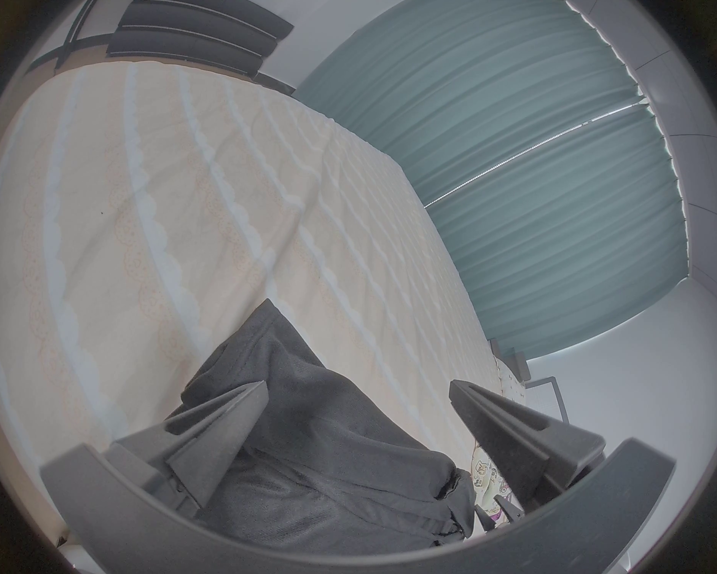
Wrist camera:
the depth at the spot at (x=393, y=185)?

71.0 cm from the camera.

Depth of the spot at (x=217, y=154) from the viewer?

Estimated at 16.0 cm.

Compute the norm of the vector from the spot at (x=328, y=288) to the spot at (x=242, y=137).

They're about 23.3 cm apart.

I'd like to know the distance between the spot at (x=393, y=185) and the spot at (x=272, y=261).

I'd say 68.9 cm.

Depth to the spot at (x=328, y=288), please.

Looks like 22.1 cm.

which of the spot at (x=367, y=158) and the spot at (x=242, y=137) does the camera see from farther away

The spot at (x=367, y=158), it's more distant.

